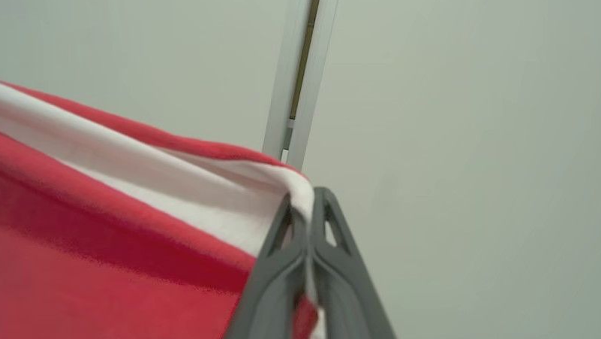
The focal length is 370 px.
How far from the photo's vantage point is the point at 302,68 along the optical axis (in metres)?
0.713

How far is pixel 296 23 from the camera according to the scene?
2.302 feet

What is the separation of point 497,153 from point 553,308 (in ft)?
0.885

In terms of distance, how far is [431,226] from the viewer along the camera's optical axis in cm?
65.9

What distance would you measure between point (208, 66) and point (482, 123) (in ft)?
1.702

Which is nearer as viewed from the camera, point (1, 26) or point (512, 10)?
point (512, 10)

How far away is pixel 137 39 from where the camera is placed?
2.475 ft

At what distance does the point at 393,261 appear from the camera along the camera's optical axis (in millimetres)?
669

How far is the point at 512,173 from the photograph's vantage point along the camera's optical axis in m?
0.633

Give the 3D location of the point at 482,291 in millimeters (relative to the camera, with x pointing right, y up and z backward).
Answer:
(312, -209, -639)

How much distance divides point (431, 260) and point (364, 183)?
0.178 m

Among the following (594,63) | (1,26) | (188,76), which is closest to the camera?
(594,63)

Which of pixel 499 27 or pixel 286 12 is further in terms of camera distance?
pixel 286 12

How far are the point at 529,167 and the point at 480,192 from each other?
0.088m

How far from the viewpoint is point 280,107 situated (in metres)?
0.720

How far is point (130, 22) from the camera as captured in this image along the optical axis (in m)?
0.754

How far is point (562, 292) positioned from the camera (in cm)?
60.6

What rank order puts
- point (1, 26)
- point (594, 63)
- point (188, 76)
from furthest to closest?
point (1, 26)
point (188, 76)
point (594, 63)

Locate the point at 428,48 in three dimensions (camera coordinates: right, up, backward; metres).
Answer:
(0.225, 0.212, -0.654)

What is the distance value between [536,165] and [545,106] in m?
0.100

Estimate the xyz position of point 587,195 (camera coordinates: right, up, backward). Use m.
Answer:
(0.471, -0.043, -0.606)

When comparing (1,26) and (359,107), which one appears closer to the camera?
(359,107)

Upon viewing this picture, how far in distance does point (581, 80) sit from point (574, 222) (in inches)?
9.12
